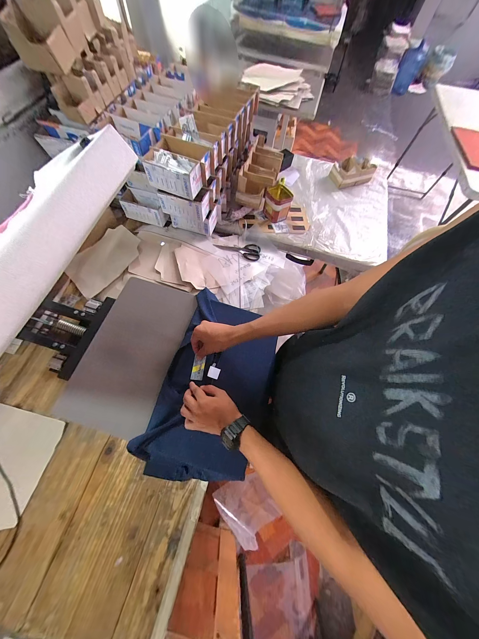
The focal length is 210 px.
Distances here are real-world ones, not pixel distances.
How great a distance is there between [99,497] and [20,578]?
19.6 cm

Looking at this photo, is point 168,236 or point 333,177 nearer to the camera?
point 168,236

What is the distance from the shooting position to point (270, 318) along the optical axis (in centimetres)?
42.1

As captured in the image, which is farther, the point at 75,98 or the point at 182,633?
the point at 75,98

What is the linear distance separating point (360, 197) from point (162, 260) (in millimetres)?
922

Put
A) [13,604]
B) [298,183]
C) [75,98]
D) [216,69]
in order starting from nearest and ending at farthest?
1. [13,604]
2. [75,98]
3. [298,183]
4. [216,69]

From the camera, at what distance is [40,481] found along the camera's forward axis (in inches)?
21.04

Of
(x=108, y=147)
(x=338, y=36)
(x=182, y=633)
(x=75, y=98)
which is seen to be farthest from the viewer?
(x=338, y=36)

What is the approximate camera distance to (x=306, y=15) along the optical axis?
108.4 cm

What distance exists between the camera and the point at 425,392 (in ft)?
0.587

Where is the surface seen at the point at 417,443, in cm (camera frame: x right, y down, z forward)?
(13.9, 9.6, 16.4)

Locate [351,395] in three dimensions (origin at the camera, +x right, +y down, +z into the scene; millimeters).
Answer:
(128, 87, 242)

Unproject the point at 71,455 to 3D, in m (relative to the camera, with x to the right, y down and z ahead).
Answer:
(-0.445, 0.359, 0.557)

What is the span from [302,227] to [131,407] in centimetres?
86.0

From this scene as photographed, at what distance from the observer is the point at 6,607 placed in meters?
0.452

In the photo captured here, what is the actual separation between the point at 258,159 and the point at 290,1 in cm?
108.8

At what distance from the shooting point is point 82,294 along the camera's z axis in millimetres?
720

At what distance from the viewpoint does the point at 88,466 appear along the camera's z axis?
55.0cm

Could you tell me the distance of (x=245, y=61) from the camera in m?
1.326

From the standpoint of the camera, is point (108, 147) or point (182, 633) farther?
point (182, 633)

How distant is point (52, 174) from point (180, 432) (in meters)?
0.496

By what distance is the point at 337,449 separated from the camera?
0.241 m

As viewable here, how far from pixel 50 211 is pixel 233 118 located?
822 mm
